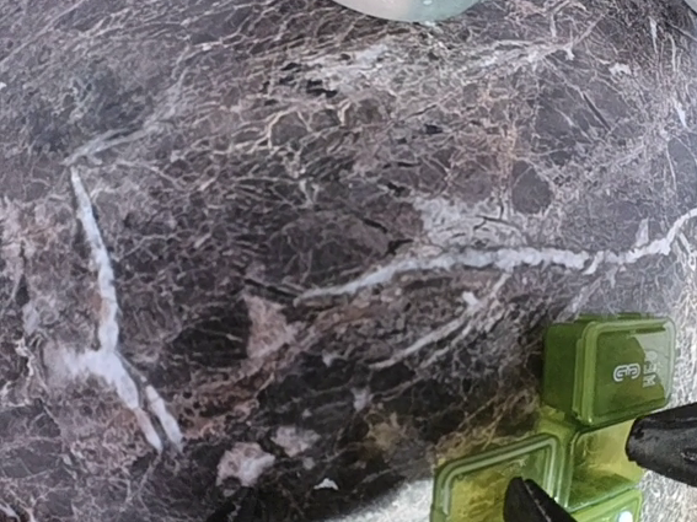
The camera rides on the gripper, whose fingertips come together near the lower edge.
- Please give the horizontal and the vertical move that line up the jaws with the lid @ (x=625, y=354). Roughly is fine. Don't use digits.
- Right seven centimetres and up three centimetres
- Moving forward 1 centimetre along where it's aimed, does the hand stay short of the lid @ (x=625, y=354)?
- Yes
